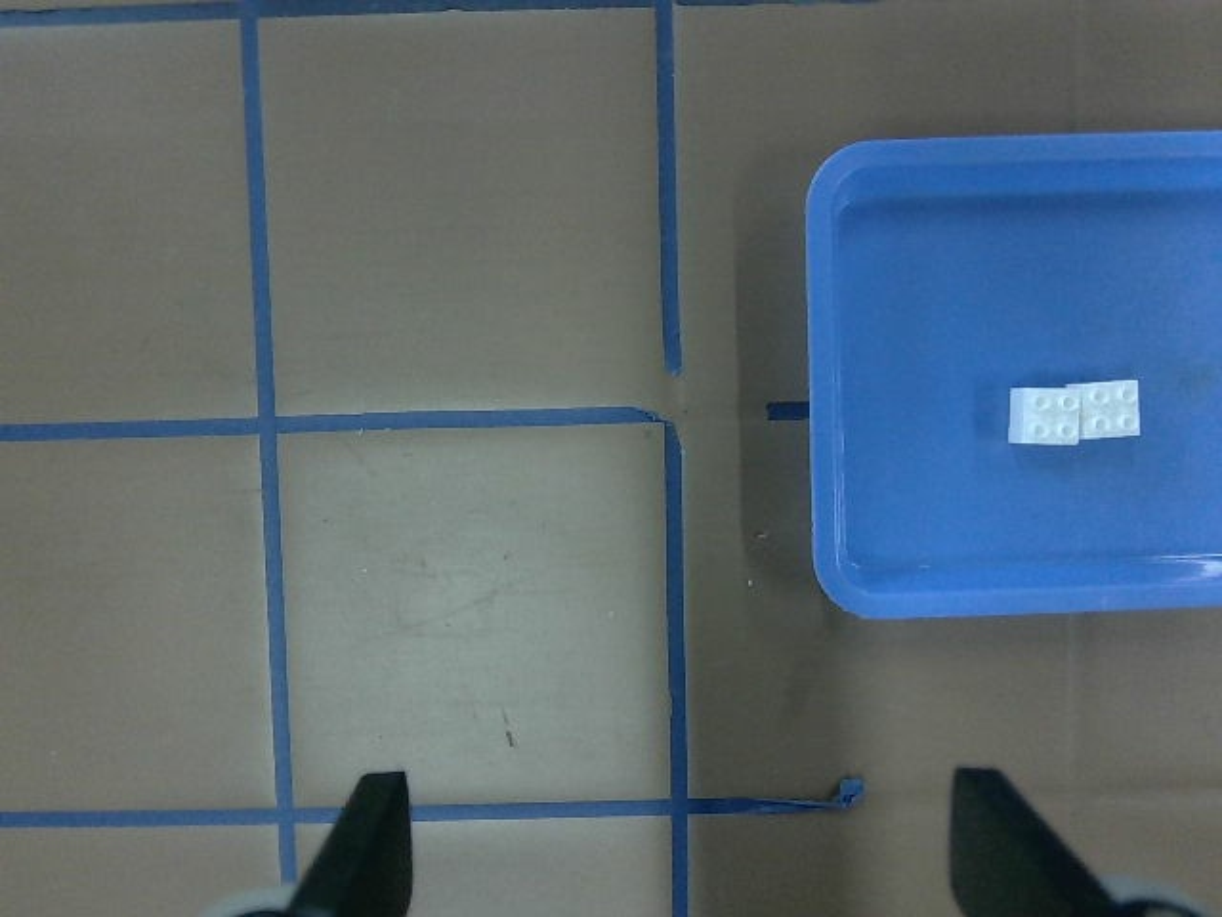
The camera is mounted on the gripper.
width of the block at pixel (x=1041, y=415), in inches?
About 1.4 in
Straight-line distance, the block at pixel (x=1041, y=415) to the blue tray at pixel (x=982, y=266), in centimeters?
About 9.4 cm
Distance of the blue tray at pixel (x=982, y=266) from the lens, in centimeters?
About 51.9 cm
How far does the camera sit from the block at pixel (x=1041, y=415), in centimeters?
About 50.5 cm
